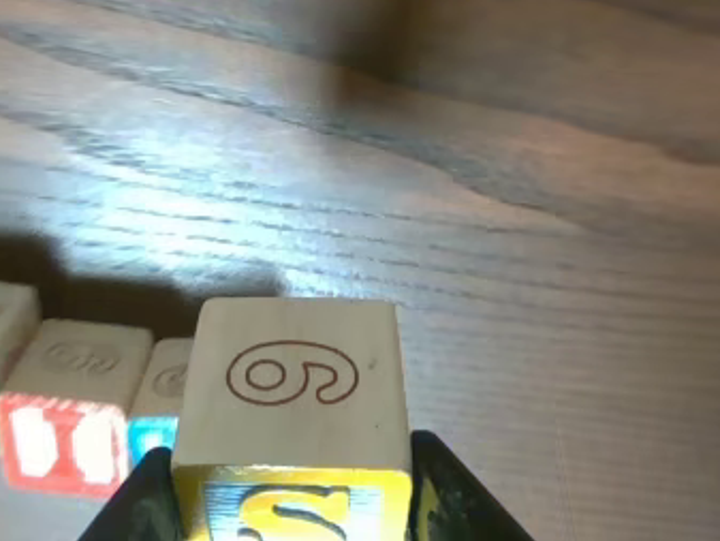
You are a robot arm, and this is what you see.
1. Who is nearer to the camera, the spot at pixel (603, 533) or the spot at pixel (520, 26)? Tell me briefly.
The spot at pixel (520, 26) is closer.
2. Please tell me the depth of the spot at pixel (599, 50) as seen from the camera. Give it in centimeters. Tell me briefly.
About 14.2 cm from the camera.
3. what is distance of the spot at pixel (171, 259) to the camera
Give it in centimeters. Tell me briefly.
I'd say 16.6 cm.
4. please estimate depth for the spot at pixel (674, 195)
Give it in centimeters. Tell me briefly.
Looks like 15.9 cm.
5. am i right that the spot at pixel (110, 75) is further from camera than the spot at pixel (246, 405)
yes
